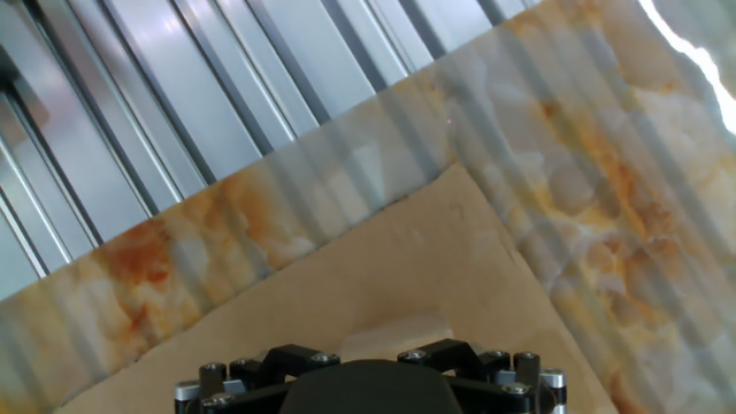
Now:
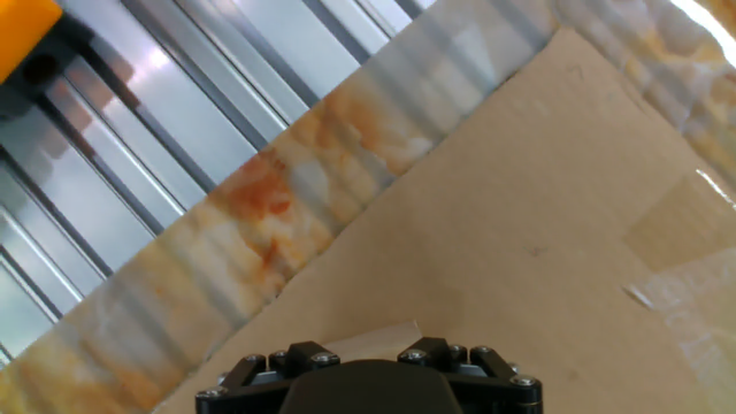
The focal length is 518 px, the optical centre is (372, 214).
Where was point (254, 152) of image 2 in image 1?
[146, 218]
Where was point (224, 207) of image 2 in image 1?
[106, 265]
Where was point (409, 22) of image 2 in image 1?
[316, 126]
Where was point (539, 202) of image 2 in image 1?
[398, 326]
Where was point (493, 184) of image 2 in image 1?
[360, 299]
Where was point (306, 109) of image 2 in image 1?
[202, 187]
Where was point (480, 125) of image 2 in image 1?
[359, 240]
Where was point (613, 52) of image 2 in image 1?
[501, 196]
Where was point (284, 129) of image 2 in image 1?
[178, 202]
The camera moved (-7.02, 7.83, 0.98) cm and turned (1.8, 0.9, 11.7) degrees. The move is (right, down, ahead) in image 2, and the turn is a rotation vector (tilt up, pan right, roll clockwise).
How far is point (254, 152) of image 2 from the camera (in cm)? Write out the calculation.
Match in image 1: (146, 218)
Lens distortion: small
Corrected for the turn = (146, 218) rotated by (-1.8, -0.9, -11.7) degrees = (143, 281)
Shift in y = 281 - 152 = 129 px
Pixels from centre = 281 - 214 = 67 px
Depth = (focal length * move down - pixels from centre * move ahead) / shift = (518 * 7.83 - 67 * 0.98) / 129 = (4055.94 - 65.66) / 129 = 3990.28 / 129 = 30.9 cm
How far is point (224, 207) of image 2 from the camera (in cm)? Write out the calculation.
Match in image 1: (106, 265)
Lens distortion: small
Corrected for the turn = (106, 265) rotated by (-1.8, -0.9, -11.7) degrees = (112, 336)
Shift in y = 336 - 207 = 129 px
Pixels from centre = 336 - 214 = 122 px
Depth = (focal length * move down - pixels from centre * move ahead) / shift = (518 * 7.83 - 122 * 0.98) / 129 = (4055.94 - 119.56) / 129 = 3936.38 / 129 = 30.5 cm
